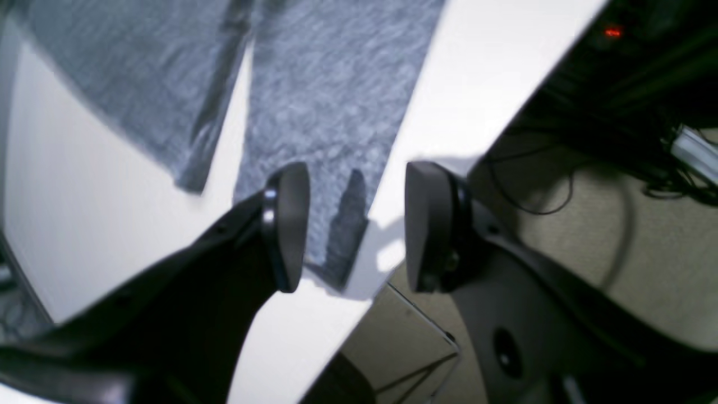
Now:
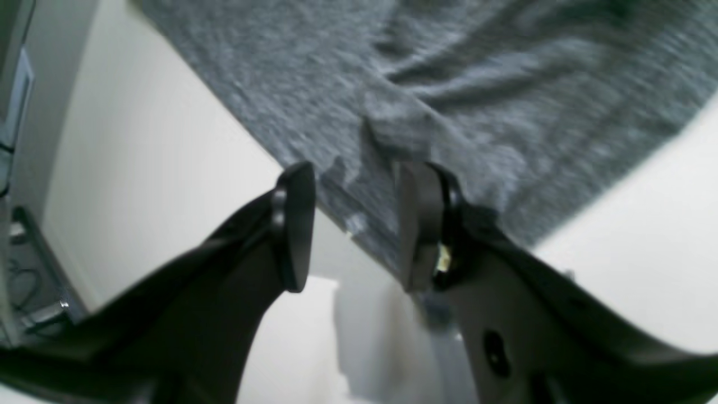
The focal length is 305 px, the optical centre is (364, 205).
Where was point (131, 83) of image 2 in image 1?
[46, 86]
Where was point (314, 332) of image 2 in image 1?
[158, 224]
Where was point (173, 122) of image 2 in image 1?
[70, 105]
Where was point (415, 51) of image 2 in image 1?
[167, 20]
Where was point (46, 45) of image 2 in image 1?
out of view
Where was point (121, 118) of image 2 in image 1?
[43, 113]
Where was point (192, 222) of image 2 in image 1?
[89, 174]
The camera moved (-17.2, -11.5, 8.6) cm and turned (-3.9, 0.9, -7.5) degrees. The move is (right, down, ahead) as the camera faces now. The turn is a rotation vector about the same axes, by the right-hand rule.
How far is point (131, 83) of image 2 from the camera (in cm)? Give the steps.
Same point in image 1: (46, 86)
Lens distortion: too large to triangulate
Depth ≈ 26.8 cm
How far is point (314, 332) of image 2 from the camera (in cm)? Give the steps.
Same point in image 1: (158, 224)
Lens distortion: small
Corrected for the turn = (158, 224) rotated by (3.9, -0.9, 7.5) degrees = (151, 176)
Shift in x = 151 − 314 = -163 px
Pixels from centre = 151 − 364 = -213 px
Depth = (focal length × move right − pixels from centre × move ahead) ÷ shift = (305 × (-17.2) − (-213) × 8.6) ÷ (-163) = (-5246 − (-1831.8)) ÷ (-163) = -3414.2 ÷ (-163) = 20.9 cm
